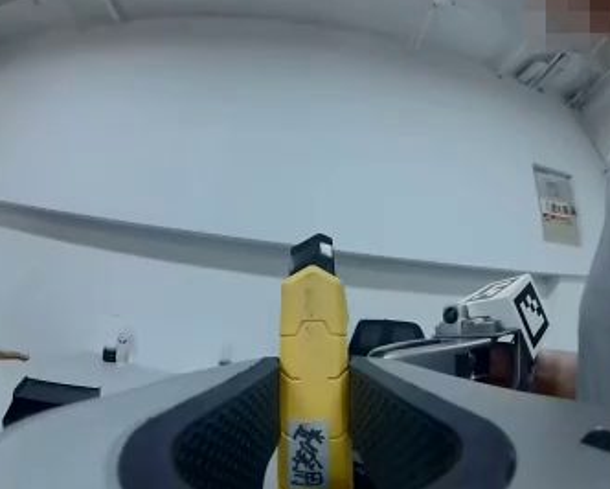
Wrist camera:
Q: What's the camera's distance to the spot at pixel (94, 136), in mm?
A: The depth is 1350 mm.
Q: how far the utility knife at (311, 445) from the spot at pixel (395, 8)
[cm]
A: They're about 216.9 cm apart.
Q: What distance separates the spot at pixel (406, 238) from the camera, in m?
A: About 1.343 m from the camera.
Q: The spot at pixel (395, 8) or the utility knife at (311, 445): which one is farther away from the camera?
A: The spot at pixel (395, 8), by depth.
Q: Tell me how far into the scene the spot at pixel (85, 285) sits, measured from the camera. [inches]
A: Close to 52.7 in.
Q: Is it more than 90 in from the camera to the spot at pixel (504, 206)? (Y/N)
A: N.
